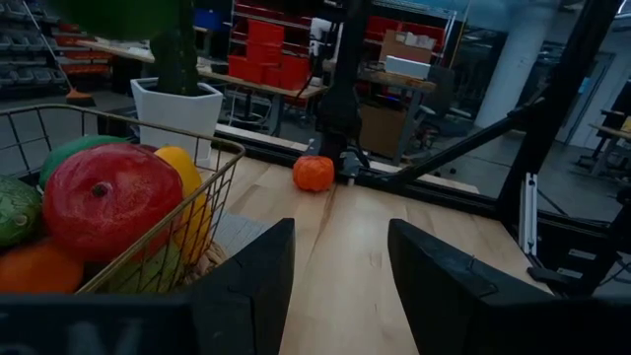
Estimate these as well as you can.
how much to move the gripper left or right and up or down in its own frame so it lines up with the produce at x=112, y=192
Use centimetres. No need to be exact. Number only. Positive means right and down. (-14, 2)
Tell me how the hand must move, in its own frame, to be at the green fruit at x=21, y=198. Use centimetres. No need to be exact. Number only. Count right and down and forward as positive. (-22, 3, 11)
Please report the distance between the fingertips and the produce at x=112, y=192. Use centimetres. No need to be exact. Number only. 17
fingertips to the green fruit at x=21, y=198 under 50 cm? yes
